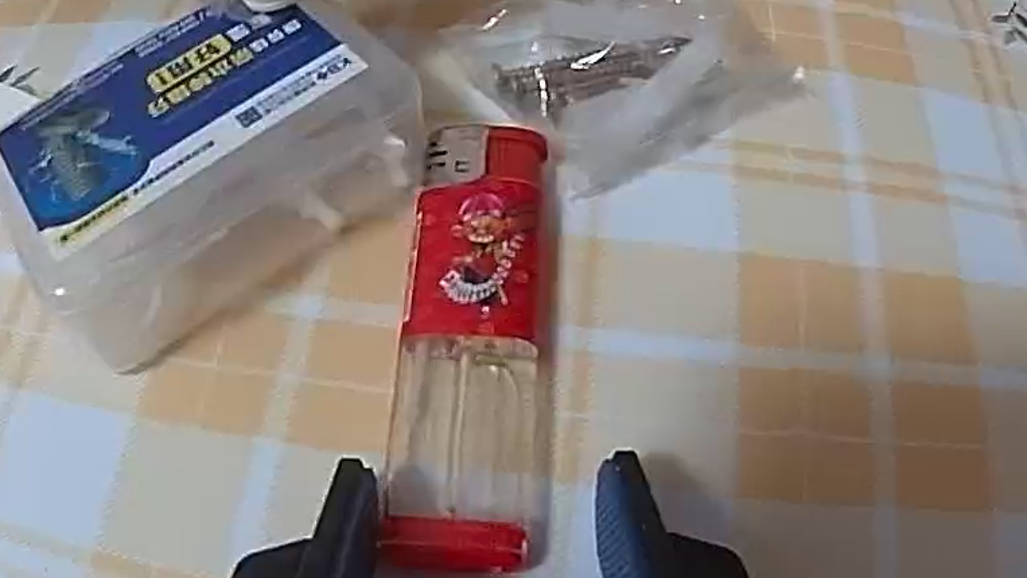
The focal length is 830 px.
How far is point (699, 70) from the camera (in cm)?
16.9
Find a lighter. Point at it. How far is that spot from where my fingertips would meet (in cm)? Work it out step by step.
Where the fingertips would meet: at (497, 508), depth ≈ 12.9 cm
Lighter: at (477, 346), depth ≈ 13.8 cm
Ahead = object depth − fingertip depth = 13.8 − 12.9 = 0.9 cm
Right of the fingertips ≈ -0.3 cm
Down from the fingertips ≈ -2.5 cm
Total distance = √(ahead² + right² + down²) = √(0.9² + (-0.3)² + (-2.5)²) = 2.7 cm
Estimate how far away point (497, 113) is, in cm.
17.3
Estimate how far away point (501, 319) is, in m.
0.138
